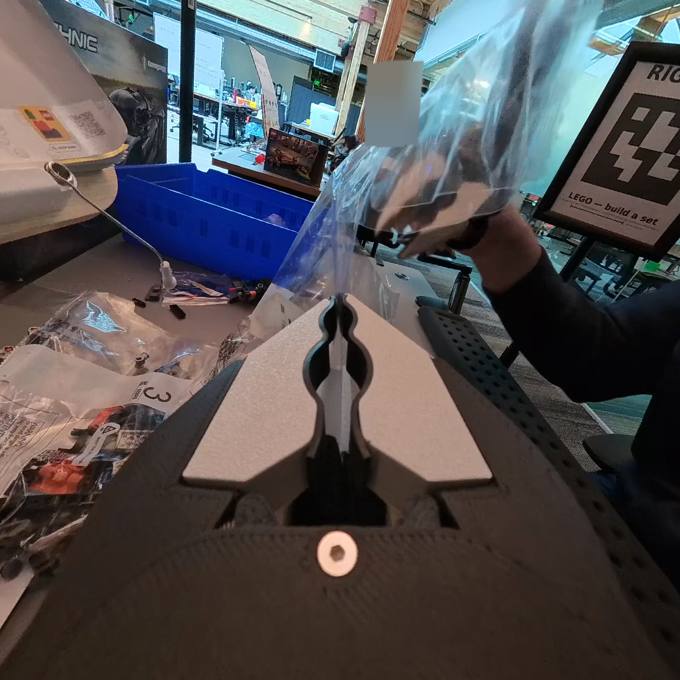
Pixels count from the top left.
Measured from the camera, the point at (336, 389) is 17.5 cm away.
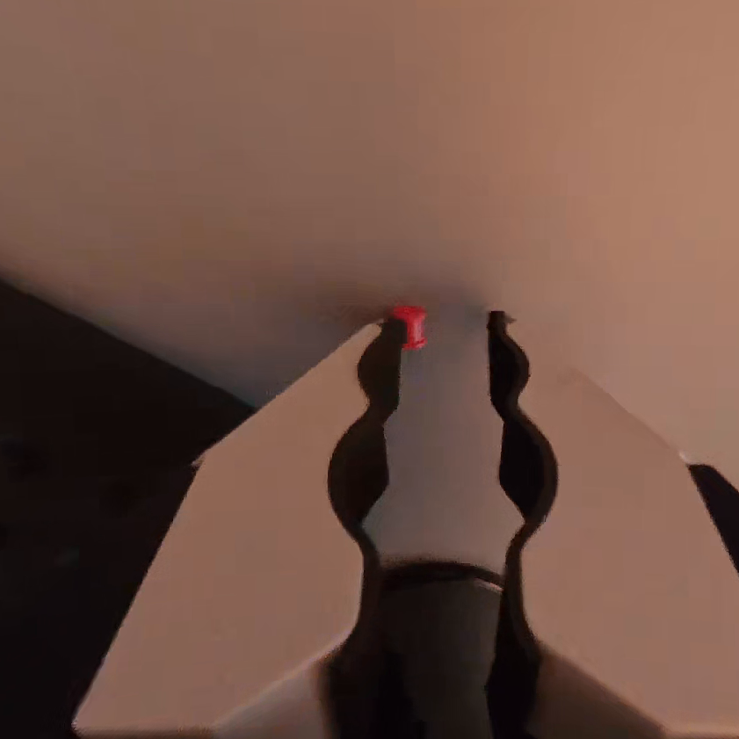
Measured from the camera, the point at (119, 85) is 14.6 cm away.
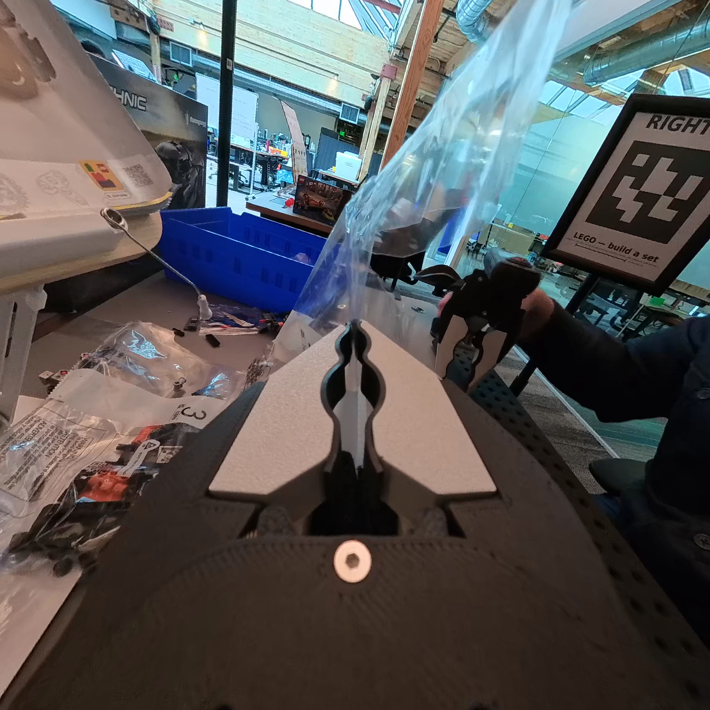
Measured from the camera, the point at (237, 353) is 38.4 cm away.
